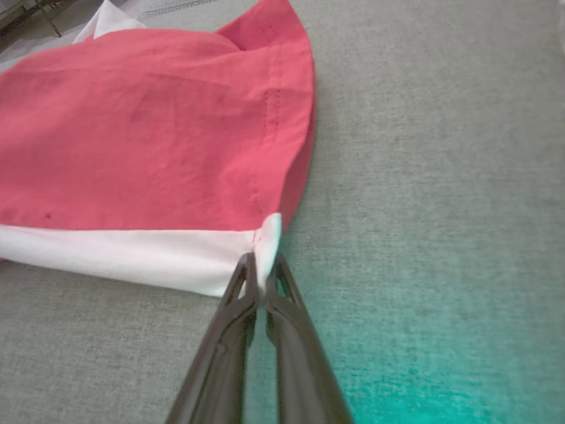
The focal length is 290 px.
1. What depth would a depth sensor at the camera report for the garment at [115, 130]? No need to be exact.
4 inches, roughly.
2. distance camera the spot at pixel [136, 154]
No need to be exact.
The depth is 4 inches.
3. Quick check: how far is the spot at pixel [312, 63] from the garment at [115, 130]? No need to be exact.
Looks like 3 inches.
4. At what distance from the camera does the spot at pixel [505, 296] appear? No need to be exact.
Looks like 3 inches.
